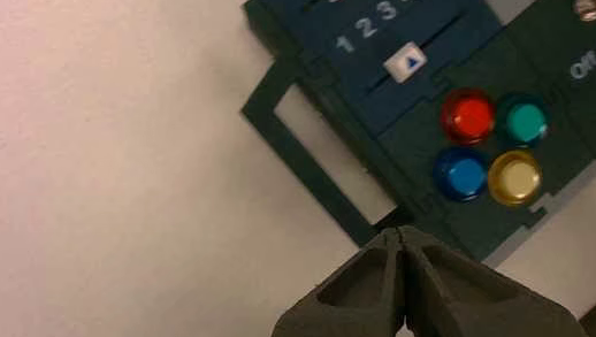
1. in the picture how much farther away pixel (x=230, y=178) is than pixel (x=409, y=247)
242 millimetres
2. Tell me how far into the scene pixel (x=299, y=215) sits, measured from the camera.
364 millimetres
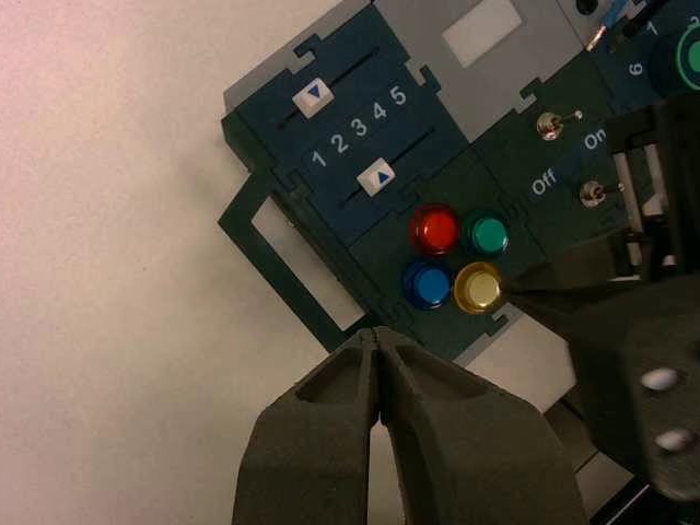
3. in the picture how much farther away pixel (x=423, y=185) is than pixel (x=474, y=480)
213 millimetres
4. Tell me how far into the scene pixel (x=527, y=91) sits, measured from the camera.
293 millimetres
